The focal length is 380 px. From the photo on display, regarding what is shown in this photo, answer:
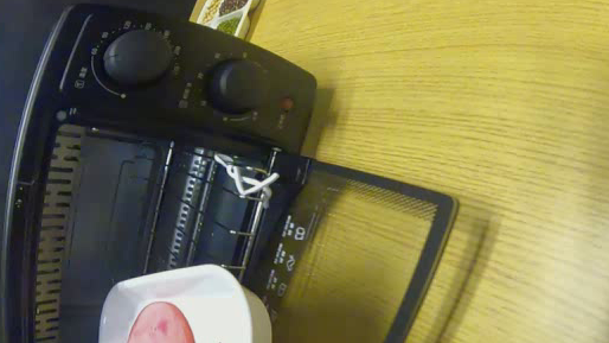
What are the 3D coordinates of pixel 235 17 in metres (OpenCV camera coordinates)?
(-0.078, -0.234, 0.447)

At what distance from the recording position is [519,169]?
168mm

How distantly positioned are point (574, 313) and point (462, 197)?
0.285ft

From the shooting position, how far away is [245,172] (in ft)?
0.83

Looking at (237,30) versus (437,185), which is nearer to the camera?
(437,185)

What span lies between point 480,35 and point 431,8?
51 millimetres

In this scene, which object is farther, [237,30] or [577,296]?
[237,30]

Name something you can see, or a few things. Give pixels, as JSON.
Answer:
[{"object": "toaster oven", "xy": [156, 199]}]

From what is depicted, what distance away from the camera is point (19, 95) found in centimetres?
51.5

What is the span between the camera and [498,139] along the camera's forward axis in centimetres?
18.1

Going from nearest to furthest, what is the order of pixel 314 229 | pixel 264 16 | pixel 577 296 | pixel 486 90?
pixel 577 296 → pixel 486 90 → pixel 314 229 → pixel 264 16

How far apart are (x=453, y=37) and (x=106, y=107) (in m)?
0.21

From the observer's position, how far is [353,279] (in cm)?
21.5

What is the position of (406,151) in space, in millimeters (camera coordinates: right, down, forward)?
(60, -16, 222)

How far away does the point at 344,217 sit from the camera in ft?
0.78

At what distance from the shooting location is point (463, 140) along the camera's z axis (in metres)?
0.20

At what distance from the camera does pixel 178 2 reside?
691 millimetres

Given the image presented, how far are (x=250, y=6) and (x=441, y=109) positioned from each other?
12.76 inches
